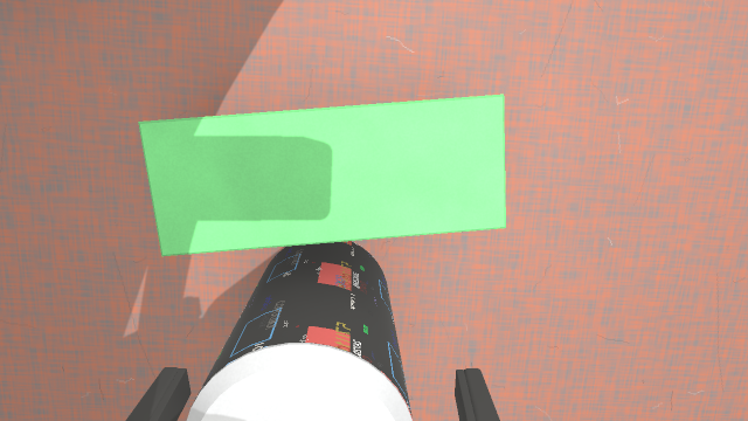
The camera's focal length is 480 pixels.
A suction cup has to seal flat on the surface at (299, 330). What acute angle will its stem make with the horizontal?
0 deg.
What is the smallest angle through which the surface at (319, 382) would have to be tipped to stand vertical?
90 deg.
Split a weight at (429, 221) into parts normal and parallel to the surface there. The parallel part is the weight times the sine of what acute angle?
0 deg.
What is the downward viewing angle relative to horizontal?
78 deg.
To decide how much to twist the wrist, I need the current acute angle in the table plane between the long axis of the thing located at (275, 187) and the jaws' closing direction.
4 deg.
